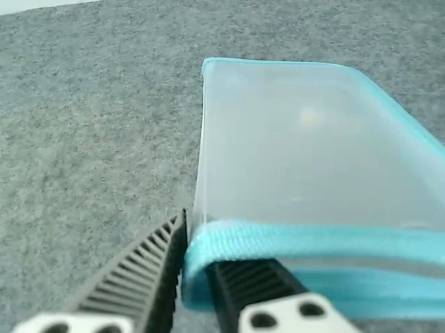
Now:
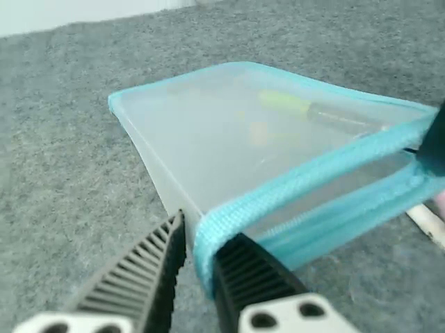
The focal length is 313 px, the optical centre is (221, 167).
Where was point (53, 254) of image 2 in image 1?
[105, 221]
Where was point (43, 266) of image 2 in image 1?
[96, 231]
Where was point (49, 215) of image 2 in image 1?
[99, 185]
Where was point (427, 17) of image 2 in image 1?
out of view
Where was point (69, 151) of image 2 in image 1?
[118, 124]
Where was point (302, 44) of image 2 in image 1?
[354, 24]
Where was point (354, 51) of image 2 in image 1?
[409, 36]
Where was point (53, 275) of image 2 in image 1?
[105, 241]
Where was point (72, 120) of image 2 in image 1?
[120, 93]
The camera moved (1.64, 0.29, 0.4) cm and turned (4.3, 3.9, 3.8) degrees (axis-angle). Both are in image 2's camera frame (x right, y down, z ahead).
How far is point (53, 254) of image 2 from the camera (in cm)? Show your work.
In image 1: (105, 221)
Lens distortion: small
Without the rotation = (105, 221) rotated by (-4.3, -3.9, -3.8) degrees = (83, 256)
Shift in x = 83 - 53 = 30 px
Pixels from centre = 83 - 221 = -138 px
Depth = (focal length · move right - pixels from centre · move ahead) / shift = (313 · 1.64 - (-138) · 0.4) / 30 = (513.32 - (-55.2)) / 30 = 568.52 / 30 = 19.0 cm
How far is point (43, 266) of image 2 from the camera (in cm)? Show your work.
In image 1: (96, 231)
Lens distortion: small
Without the rotation = (96, 231) rotated by (-4.3, -3.9, -3.8) degrees = (73, 268)
Shift in x = 73 - 43 = 30 px
Pixels from centre = 73 - 221 = -148 px
Depth = (focal length · move right - pixels from centre · move ahead) / shift = (313 · 1.64 - (-148) · 0.4) / 30 = (513.32 - (-59.2)) / 30 = 572.52 / 30 = 19.1 cm
